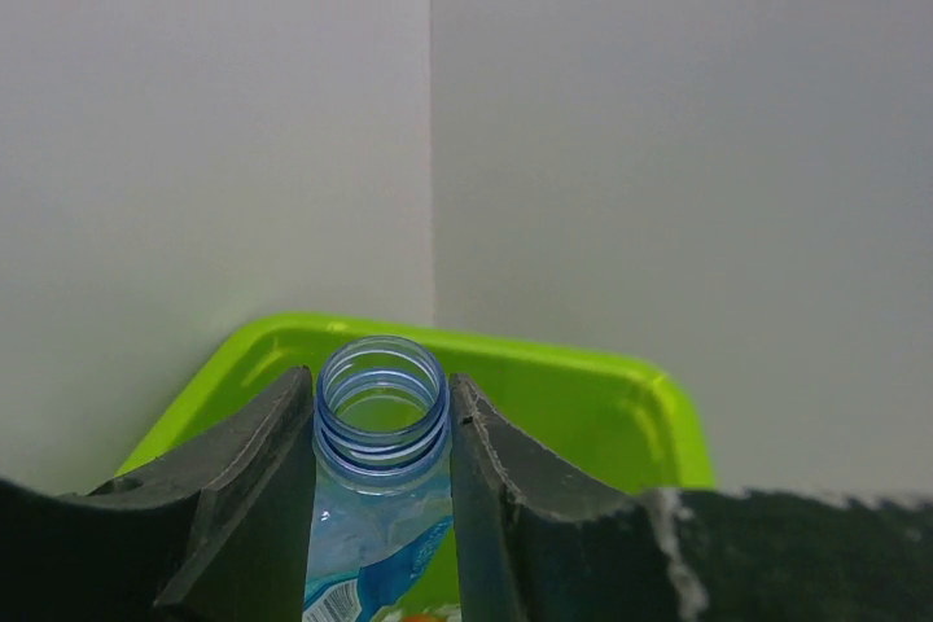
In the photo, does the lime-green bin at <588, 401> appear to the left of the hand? no
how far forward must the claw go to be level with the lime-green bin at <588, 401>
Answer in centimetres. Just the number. 10.7
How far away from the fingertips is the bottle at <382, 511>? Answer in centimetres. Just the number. 3.3
